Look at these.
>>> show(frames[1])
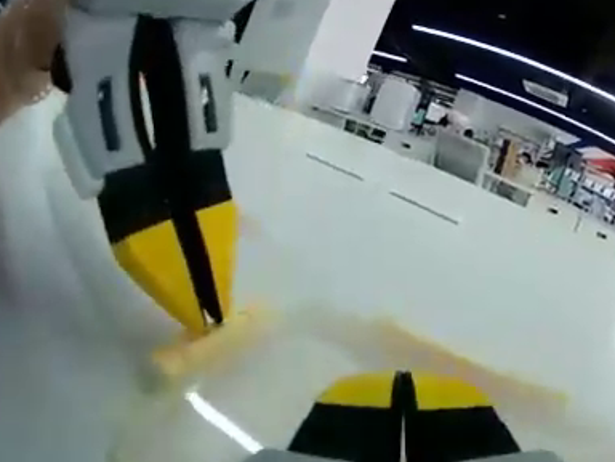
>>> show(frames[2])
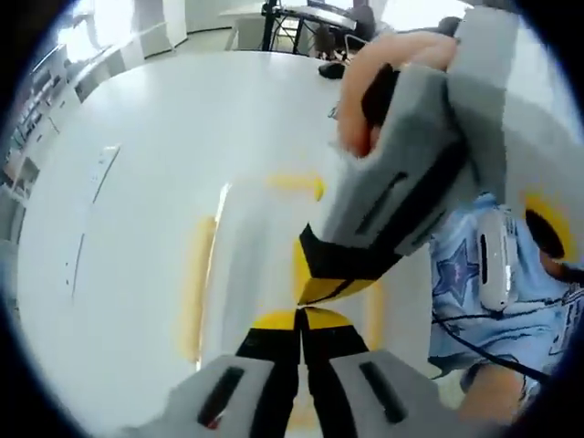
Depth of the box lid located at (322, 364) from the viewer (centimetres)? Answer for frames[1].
approximately 15.0 cm
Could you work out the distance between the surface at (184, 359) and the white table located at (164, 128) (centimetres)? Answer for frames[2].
approximately 36.0 cm
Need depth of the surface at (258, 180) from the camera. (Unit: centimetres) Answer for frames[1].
approximately 38.5 cm
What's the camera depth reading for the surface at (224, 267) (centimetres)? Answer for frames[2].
approximately 19.6 cm
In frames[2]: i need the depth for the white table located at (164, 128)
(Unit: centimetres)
approximately 25.9 cm
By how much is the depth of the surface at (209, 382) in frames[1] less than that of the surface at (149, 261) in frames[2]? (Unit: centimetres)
5.6 cm
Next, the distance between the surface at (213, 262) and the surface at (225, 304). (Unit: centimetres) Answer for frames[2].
approximately 4.8 cm
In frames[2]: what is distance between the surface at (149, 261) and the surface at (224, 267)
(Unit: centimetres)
approximately 10.3 cm
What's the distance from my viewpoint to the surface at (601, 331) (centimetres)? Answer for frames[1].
approximately 23.0 cm
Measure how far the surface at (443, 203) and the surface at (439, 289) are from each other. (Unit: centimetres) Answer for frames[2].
approximately 30.7 cm
